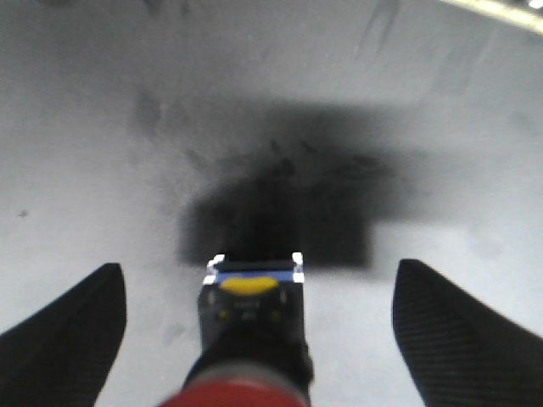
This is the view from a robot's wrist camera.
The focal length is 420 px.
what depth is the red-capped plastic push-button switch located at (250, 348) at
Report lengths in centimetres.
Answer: 10.7 centimetres
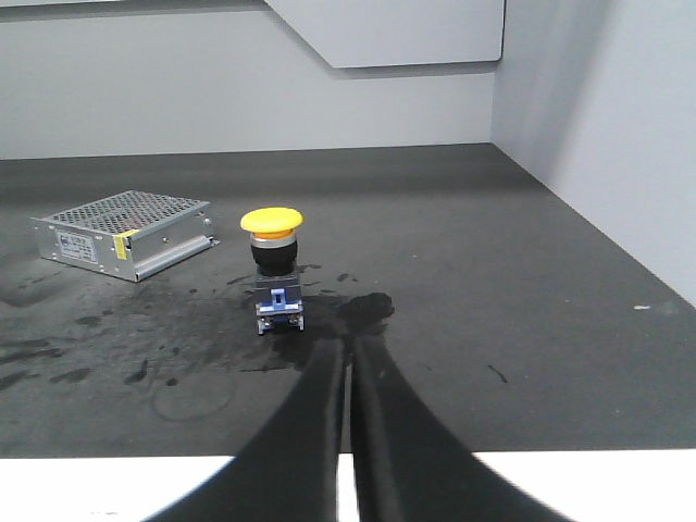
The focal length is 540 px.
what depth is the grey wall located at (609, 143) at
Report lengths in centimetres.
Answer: 48.4 centimetres
